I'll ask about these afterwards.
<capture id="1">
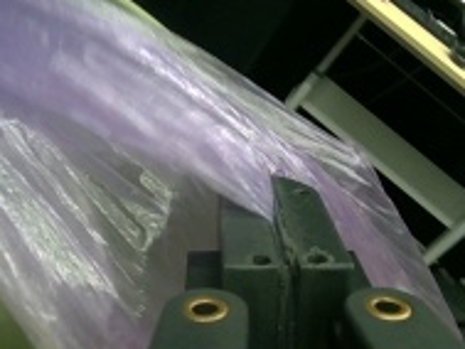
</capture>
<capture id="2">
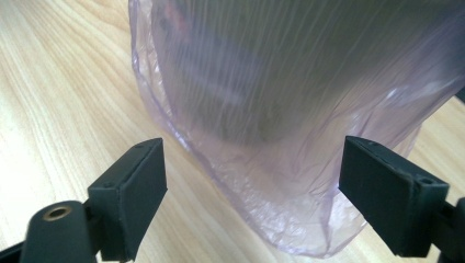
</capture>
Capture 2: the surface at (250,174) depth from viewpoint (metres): 0.22
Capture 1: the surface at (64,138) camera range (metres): 0.13
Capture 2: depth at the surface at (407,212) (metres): 0.07
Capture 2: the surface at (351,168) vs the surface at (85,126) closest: surface at (351,168)
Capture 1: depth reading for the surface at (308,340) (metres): 0.08
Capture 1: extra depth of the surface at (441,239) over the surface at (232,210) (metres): 1.86
